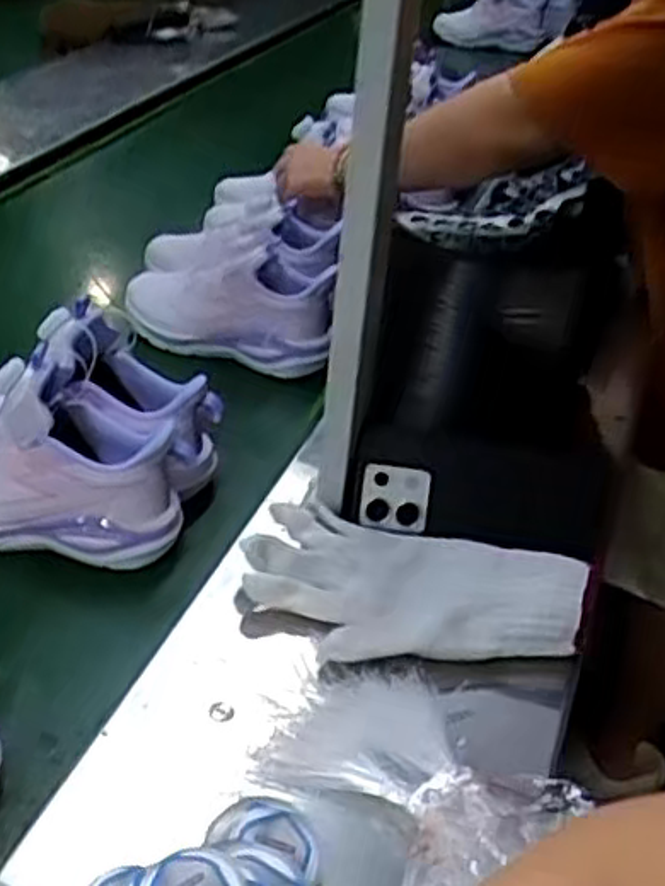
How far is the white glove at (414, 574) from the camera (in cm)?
62.2
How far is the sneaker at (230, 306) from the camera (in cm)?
96.4
